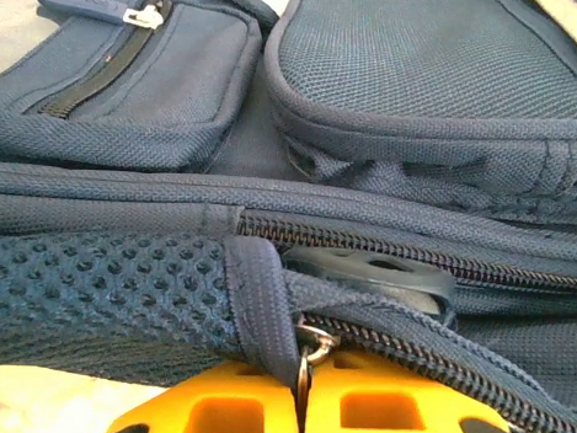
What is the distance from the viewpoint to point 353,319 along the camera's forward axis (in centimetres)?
7.7

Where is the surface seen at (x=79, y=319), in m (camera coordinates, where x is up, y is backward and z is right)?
(-0.016, -0.078, -0.033)

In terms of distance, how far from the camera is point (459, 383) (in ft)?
0.241

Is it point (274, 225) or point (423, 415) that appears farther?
point (274, 225)

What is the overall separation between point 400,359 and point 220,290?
3.0 cm

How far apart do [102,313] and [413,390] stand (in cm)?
4.9

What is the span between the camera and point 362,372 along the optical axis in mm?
77

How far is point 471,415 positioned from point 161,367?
5.6 centimetres

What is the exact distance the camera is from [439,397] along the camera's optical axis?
0.225ft

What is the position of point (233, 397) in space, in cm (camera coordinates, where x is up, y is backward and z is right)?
(-2.7, -7.2, -0.8)

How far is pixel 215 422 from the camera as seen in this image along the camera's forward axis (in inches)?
2.91

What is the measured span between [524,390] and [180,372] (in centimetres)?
6.1

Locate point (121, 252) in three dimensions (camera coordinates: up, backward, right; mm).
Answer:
(-6, -82, -28)

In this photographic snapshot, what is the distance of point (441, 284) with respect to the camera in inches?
3.37

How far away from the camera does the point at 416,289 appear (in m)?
0.084

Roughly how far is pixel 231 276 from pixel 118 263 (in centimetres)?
1.9

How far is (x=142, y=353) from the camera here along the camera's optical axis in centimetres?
8.7

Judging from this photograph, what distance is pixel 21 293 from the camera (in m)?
0.078
